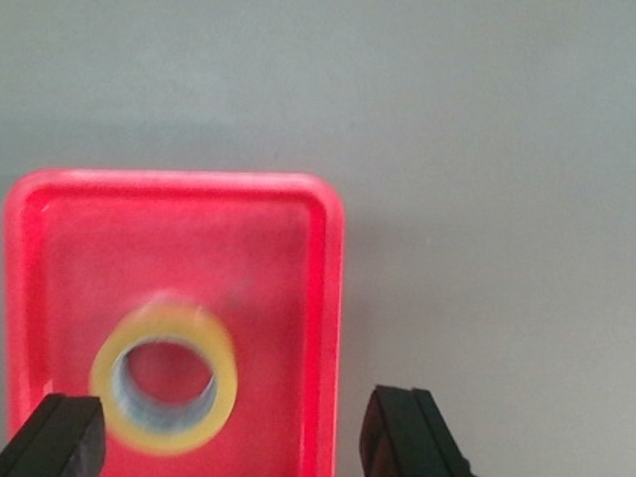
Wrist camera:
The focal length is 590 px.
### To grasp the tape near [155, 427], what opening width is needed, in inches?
4.5 inches, roughly.

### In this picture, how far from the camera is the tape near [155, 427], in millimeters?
Estimated at 470 millimeters.

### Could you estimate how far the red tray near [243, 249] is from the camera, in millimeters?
Roughly 494 millimeters.

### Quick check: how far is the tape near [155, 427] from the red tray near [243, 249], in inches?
Close to 6.3 inches.

